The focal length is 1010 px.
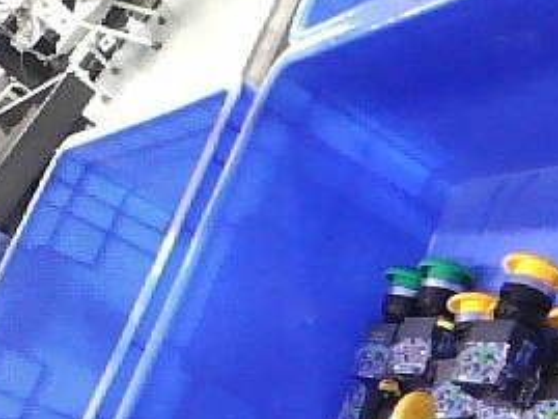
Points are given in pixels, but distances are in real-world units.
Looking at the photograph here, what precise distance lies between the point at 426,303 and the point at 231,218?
0.133 m

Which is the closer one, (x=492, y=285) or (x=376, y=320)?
(x=492, y=285)

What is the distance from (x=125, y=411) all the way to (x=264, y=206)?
0.502 feet

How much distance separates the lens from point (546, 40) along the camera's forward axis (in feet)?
1.667

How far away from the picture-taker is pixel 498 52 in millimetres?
538

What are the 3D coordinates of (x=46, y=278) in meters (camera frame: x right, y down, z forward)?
(-0.234, 0.071, 1.057)

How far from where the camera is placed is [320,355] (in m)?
0.659

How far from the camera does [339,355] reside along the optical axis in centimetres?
66.5

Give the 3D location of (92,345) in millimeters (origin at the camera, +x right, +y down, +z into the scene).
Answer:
(-192, 141, 1069)

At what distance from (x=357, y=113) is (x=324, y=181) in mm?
51

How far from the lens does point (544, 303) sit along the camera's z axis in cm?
51.0

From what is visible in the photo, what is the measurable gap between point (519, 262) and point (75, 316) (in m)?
0.642

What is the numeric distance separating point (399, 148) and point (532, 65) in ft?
0.564

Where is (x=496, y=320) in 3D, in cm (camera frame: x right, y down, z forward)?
(11.3, 5.7, 51.7)

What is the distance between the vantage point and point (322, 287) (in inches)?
26.17

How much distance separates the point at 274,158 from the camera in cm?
65.8

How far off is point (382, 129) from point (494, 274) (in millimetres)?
132

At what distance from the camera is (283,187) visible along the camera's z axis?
65.8 cm

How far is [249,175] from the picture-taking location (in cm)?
64.8
